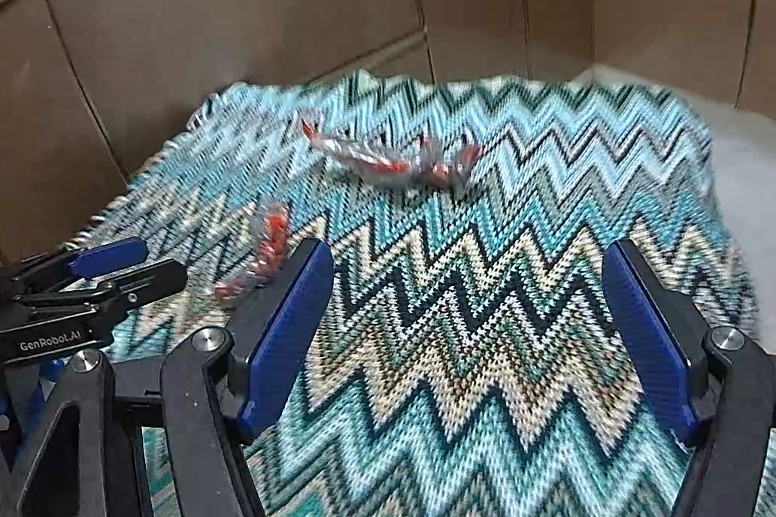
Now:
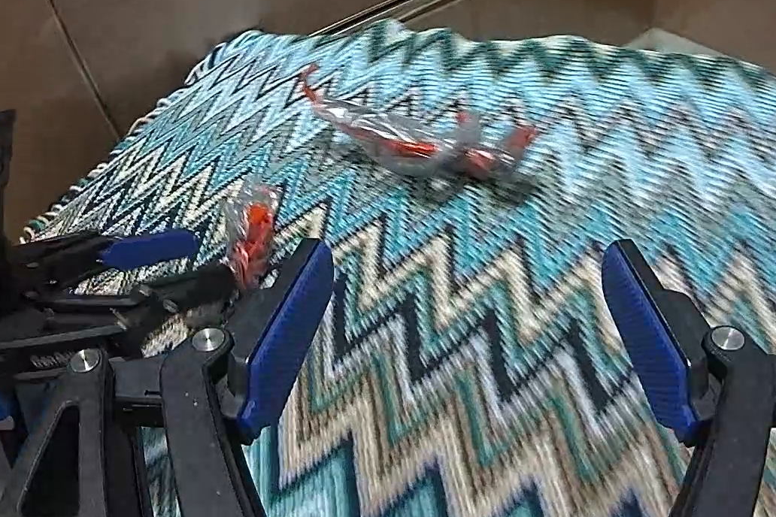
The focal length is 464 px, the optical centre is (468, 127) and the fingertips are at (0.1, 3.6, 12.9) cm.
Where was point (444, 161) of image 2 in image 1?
[414, 176]
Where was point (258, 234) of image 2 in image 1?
[277, 236]
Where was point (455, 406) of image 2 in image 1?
[437, 340]
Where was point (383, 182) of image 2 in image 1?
[368, 195]
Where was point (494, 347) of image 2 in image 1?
[461, 298]
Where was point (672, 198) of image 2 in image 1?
[587, 191]
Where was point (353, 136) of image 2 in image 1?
[342, 163]
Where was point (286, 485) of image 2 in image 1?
[313, 409]
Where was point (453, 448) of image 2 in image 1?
[438, 369]
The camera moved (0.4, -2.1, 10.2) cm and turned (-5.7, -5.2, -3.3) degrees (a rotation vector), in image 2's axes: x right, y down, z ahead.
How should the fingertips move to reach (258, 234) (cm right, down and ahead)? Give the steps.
Match in image 1: (277, 236)
Lens distortion: noticeable, but triangulation still works here
Corrected for the turn = (277, 236) rotated by (5.7, 5.2, 3.3) degrees = (323, 176)
Parallax in x = 323 - 258 = 65 px
Pixels from centre = 323 - 468 = -145 px
Depth = (focal length * move right - pixels from centre * move ahead) / parallax = (464 * 0.4 - (-145) * 10.2) / 65 = (185.6 - (-1479)) / 65 = 1664.6 / 65 = 25.6 cm
Right of the camera ≈ -12.8 cm
Down from the camera ≈ 6.5 cm
Offset = (right, down, depth) - fingertips = (-12.8, 6.5, 25.6) - (0.1, 3.6, 12.9) = (-12.9, 2.9, 12.7) cm
Between the fingers? no
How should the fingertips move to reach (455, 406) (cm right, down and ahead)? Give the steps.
Match in image 1: (437, 340)
Lens distortion: too large to triangulate
Depth by eye ≈ 18.4 cm
Right of the camera ≈ -0.6 cm
Down from the camera ≈ 12.7 cm
Offset = (right, down, depth) - fingertips = (-0.6, 12.7, 18.4) - (0.1, 3.6, 12.9) = (-0.7, 9.1, 5.5) cm
Between the fingers? no
